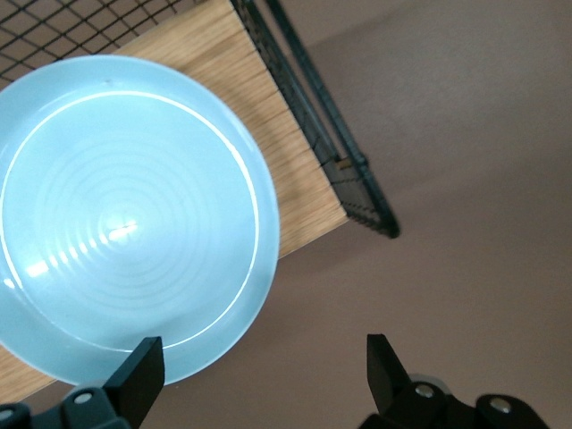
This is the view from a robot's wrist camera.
Q1. What's the distance to the surface at (200, 32) from the camera position (centimetres)? Answer in JSON.
A1. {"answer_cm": 19.5}

Q2. Which is nearer in depth, the surface at (153, 134) or the surface at (473, 413)? Answer in JSON.
A2. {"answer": "surface at (473, 413)"}

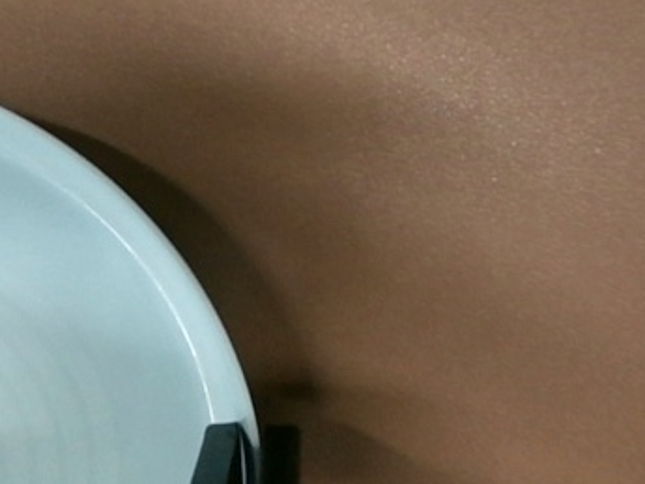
Q3. What's the distance to the surface at (98, 445) from the camera position (centimetres)? Answer in JSON.
A3. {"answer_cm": 17.1}

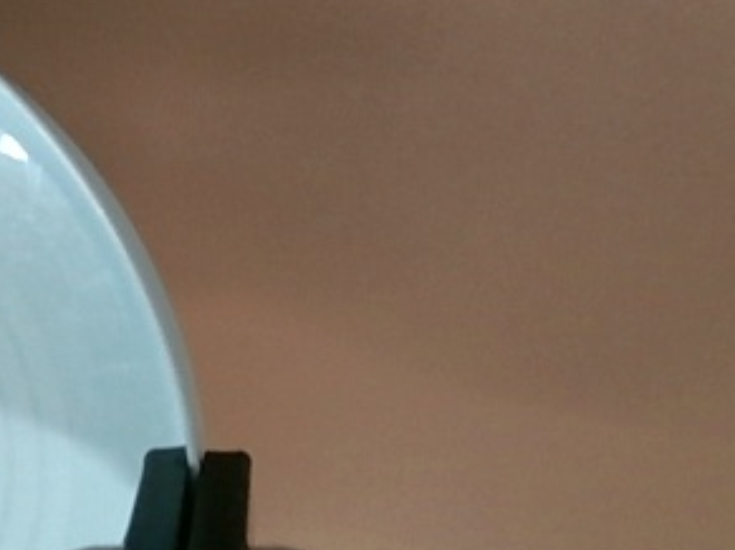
Q4. What's the distance to the surface at (589, 117) from the camera position (centimetres)? Answer in JSON.
A4. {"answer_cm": 36.9}

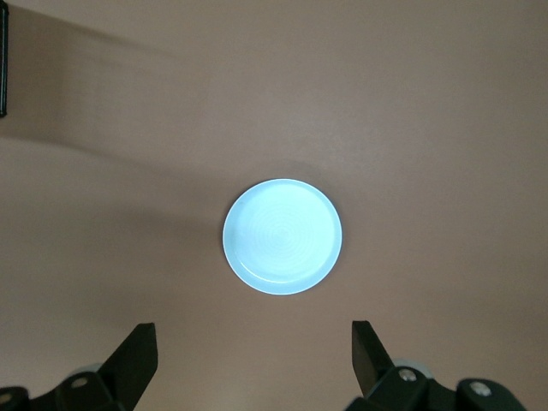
Q5. What's the distance to the surface at (417, 109) from the camera position (centimetres)? Answer in JSON.
A5. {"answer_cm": 50.6}

